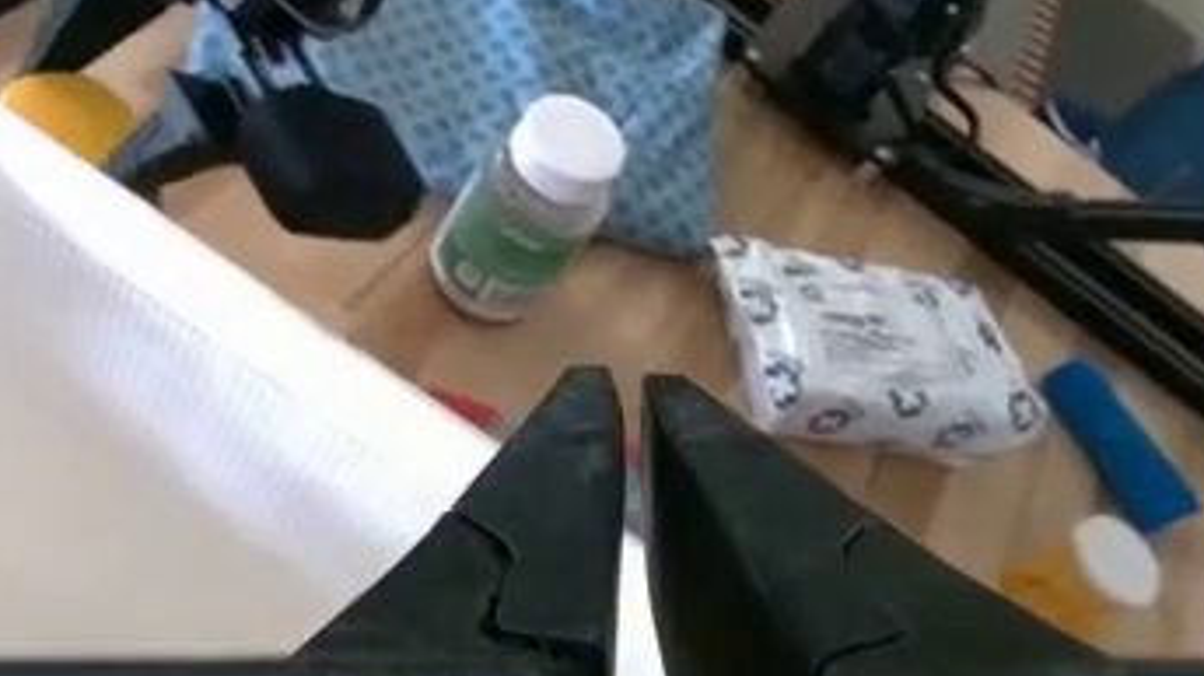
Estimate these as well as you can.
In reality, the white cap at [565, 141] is 0.05 meters wide.
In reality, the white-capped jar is 0.06 meters wide.
